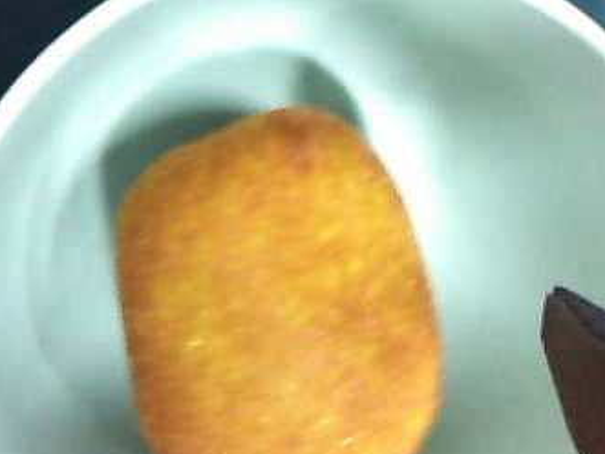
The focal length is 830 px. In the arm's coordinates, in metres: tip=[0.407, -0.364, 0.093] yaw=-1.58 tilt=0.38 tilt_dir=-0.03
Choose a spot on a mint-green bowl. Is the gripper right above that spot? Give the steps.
Mint-green bowl: pixel (545, 165)
Where the gripper would land: (245, 296)
Error right in the picture ≈ 0.059 m
Error up in the picture ≈ 0.021 m
Picture right, in the arm's axes = (cos(yaw), sin(yaw)) = (cos(-1.58), sin(-1.58)) = (-0.009, -1.000)
Picture up, in the arm's axes = (-sin(yaw), cos(yaw)) = (1.000, -0.009)
Move = error right × picture right + error up × picture up = 0.059 × (-0.009, -1.000) + 0.021 × (1.000, -0.009) = (0.020, -0.059) m
New position = tip + move = (0.407, -0.364) + (0.020, -0.059) = (0.427, -0.423) m
Length of the move = √(0.020² + (-0.059)²) = 0.062 m
Lined up (within 0.02 m)? 0.062 ≥ 0.02, so no
